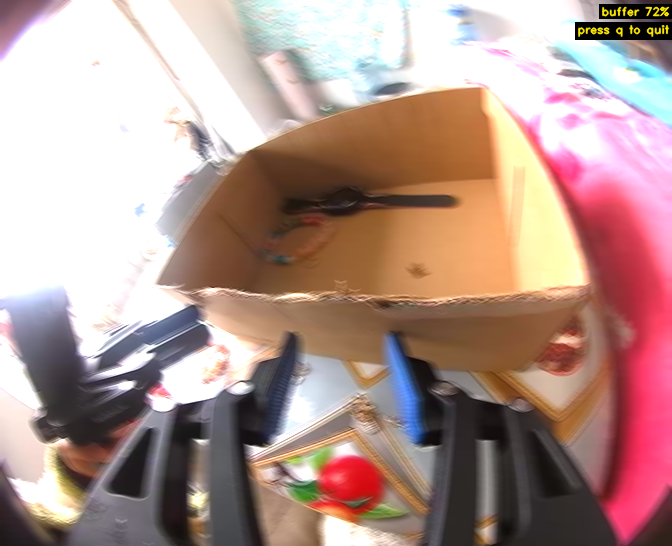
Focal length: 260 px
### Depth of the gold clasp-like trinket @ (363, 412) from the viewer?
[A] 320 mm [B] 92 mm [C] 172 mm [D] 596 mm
[C]

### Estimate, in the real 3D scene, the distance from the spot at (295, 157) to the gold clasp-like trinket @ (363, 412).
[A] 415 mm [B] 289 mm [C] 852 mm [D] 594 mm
[B]

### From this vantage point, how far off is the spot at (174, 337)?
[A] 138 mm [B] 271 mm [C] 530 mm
[A]

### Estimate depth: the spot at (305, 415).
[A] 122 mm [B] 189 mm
[B]

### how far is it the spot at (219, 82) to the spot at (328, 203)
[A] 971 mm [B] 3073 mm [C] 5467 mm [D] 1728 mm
[D]

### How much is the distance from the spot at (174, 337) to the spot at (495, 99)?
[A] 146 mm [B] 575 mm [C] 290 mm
[C]

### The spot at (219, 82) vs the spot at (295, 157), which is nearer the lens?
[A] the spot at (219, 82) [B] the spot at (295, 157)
[B]

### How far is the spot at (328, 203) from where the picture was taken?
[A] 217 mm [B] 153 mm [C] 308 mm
[C]

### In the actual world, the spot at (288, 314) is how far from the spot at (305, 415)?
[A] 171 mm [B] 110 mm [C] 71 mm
[B]

